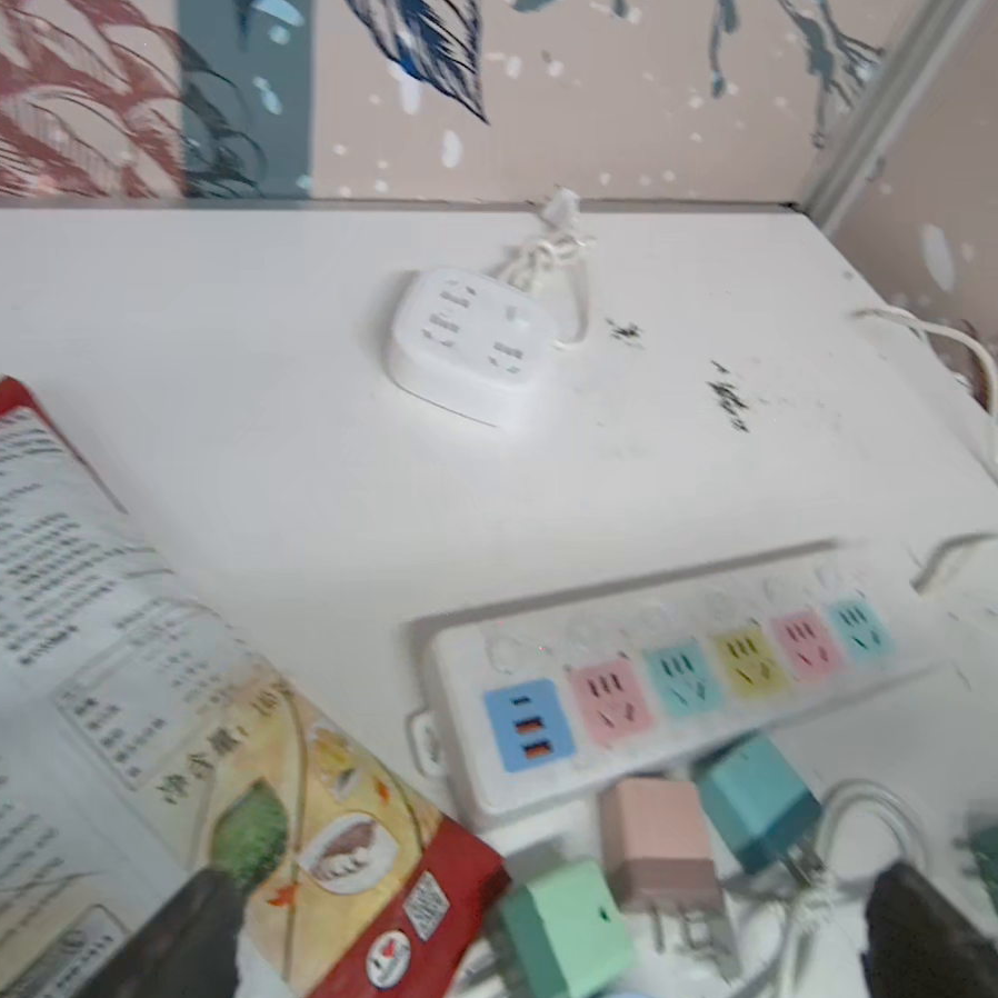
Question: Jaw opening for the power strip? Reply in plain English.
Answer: Maybe 8.1 cm.

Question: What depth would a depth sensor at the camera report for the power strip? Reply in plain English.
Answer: Approximately 37.9 cm.

